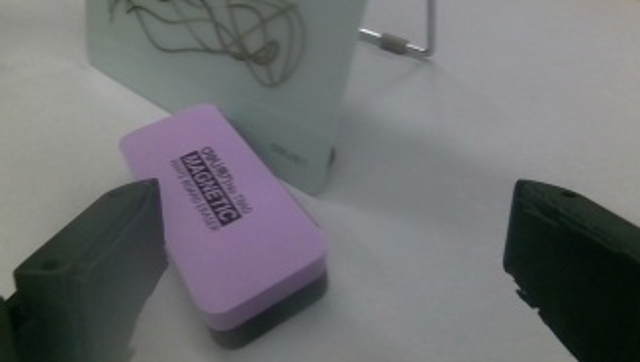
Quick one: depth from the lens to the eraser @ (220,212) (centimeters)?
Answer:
Approx. 16.3 cm
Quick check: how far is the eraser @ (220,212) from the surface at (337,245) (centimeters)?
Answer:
Approx. 5.3 cm
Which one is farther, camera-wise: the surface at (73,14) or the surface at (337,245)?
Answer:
The surface at (73,14)
